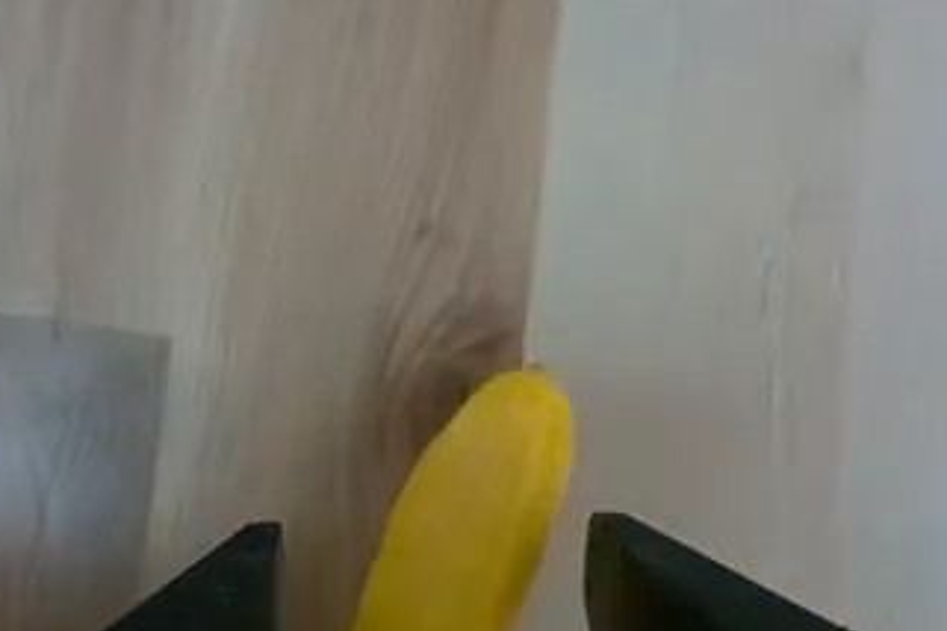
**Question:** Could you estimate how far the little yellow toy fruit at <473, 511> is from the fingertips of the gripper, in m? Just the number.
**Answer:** 0.008

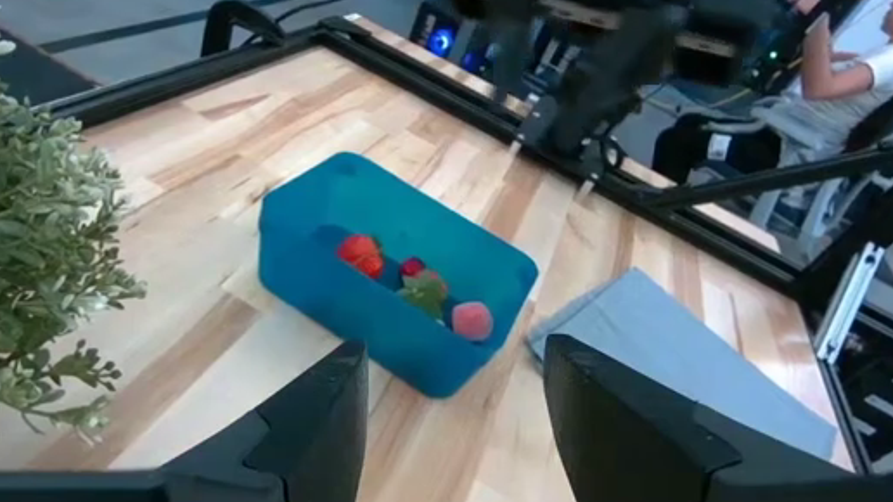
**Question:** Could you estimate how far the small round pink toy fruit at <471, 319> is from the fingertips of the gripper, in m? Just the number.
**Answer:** 0.304

